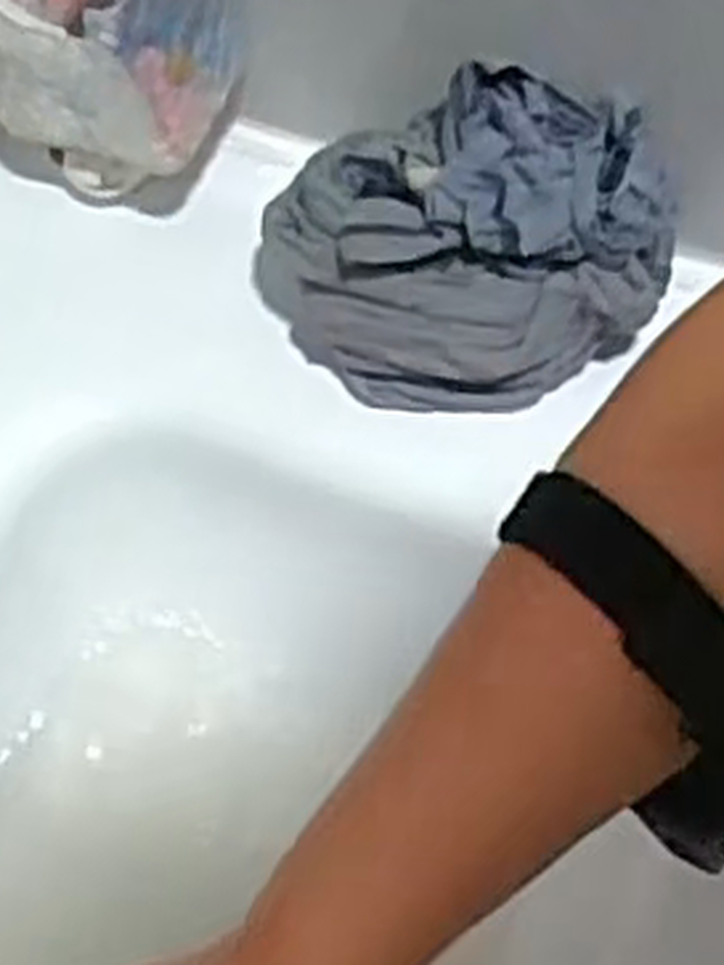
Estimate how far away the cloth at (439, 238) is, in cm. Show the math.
Opposite edges: (259, 235), (675, 235)
Physical size ≈ 16.8 cm
Apparent size = 675 - 259 = 416 px
Focal length ≈ 1540 px
Depth = focal length · physical size / apparent size = 1540 · 16.8 / 416 = 62.2 cm
